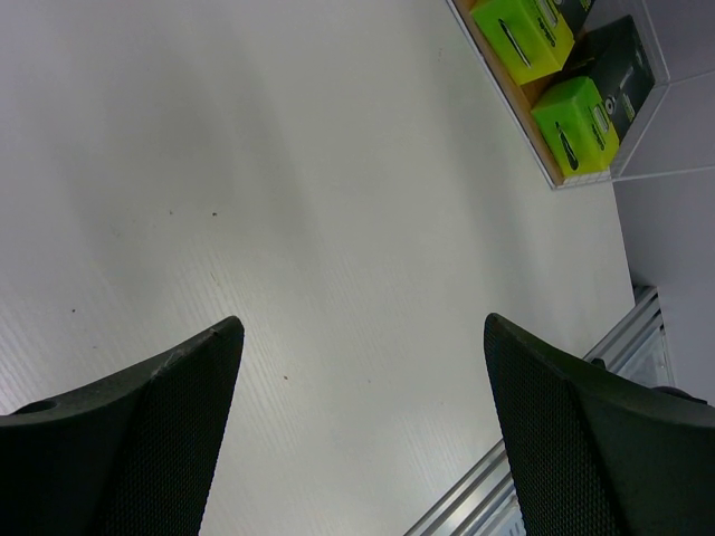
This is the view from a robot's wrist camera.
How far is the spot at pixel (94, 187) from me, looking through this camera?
It's about 27.4 cm away.
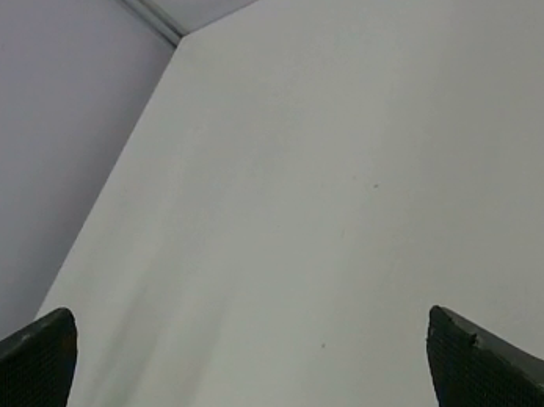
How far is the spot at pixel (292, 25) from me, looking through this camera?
It's about 75.9 cm away.
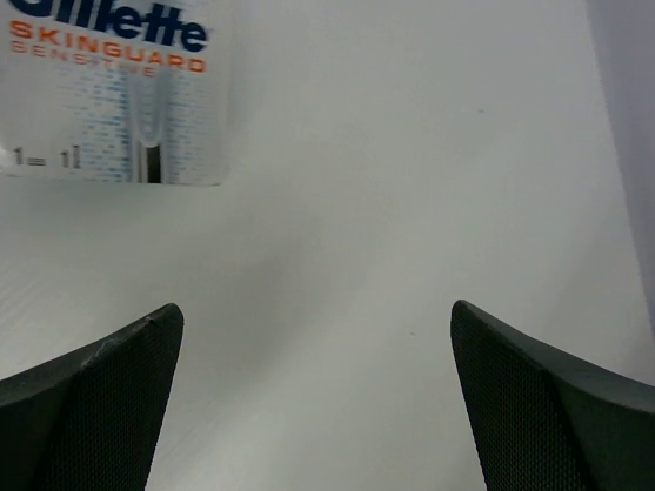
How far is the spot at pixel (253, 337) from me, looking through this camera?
It's about 29.3 cm away.
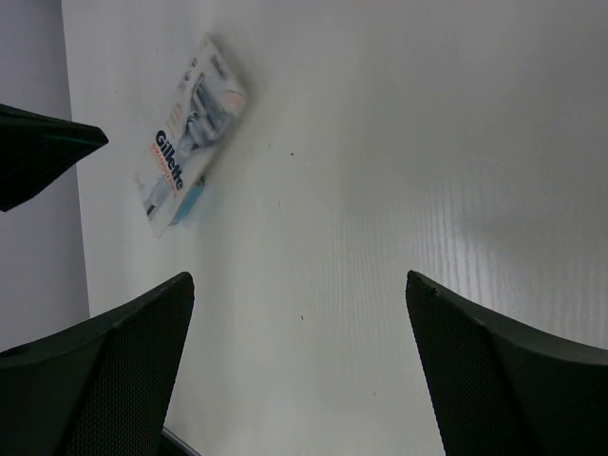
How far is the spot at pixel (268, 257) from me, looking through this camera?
It's about 33.7 cm away.
